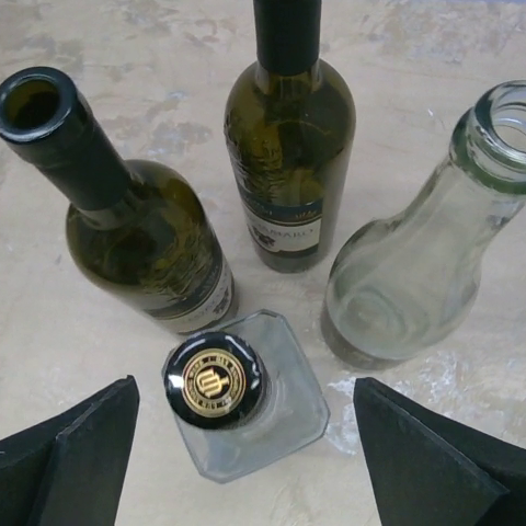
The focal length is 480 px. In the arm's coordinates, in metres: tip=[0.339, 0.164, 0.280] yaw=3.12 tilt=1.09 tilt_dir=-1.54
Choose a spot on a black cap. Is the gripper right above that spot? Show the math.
Black cap: pixel (214, 369)
Where the gripper would land: (245, 386)
Gap right in the picture ≈ -0.007 m
Gap up in the picture ≈ 0.003 m
Picture right, in the arm's axes = (cos(yaw), sin(yaw)) = (cos(3.12), sin(3.12)) = (-1.000, 0.022)
Picture up, in the arm's axes = (-sin(yaw), cos(yaw)) = (-0.022, -1.000)
Move = gap right × picture right + gap up × picture up = -0.007 × (-1.000, 0.022) + 0.003 × (-0.022, -1.000) = (0.007, -0.003) m
Goal = tip + move = (0.339, 0.164) + (0.007, -0.003) = (0.346, 0.161) m
Distance to move = √(0.007² + (-0.003)²) = 0.008 m
Lined up (within 0.02 m)? 0.008 < 0.02, so yes
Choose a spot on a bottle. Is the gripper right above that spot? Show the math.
Bottle: pixel (290, 117)
Where the gripper would land: (245, 386)
Gap right in the picture ≈ 0.018 m
Gap up in the picture ≈ 0.135 m
Picture right, in the arm's axes = (cos(yaw), sin(yaw)) = (cos(3.12), sin(3.12)) = (-1.000, 0.022)
Picture up, in the arm's axes = (-sin(yaw), cos(yaw)) = (-0.022, -1.000)
Move = gap right × picture right + gap up × picture up = 0.018 × (-1.000, 0.022) + 0.135 × (-0.022, -1.000) = (-0.021, -0.135) m
Goal = tip + move = (0.339, 0.164) + (-0.021, -0.135) = (0.318, 0.029) m
Distance to move = √((-0.021)² + (-0.135)²) = 0.137 m
Lined up (within 0.02 m)? 0.137 ≥ 0.02, so no
